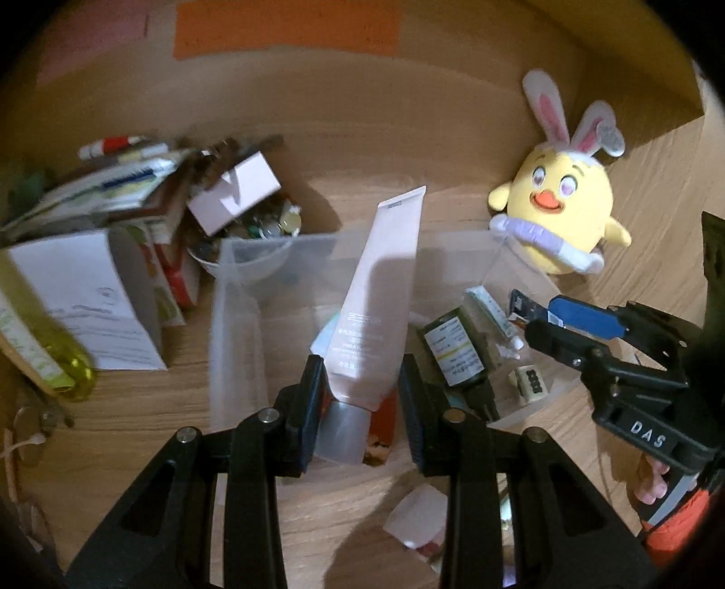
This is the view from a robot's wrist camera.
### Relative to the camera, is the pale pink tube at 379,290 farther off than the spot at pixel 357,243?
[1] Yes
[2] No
[2] No

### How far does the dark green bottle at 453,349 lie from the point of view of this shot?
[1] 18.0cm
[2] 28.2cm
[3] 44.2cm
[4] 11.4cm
[1] 18.0cm

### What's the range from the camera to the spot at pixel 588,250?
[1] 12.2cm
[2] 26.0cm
[2] 26.0cm

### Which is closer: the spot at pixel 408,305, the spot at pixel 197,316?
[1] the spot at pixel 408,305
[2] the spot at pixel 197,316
[1] the spot at pixel 408,305

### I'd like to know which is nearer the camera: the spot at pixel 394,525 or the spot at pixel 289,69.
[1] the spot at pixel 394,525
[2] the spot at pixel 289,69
[1] the spot at pixel 394,525

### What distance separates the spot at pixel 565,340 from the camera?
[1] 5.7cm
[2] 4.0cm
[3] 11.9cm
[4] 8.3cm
[3] 11.9cm

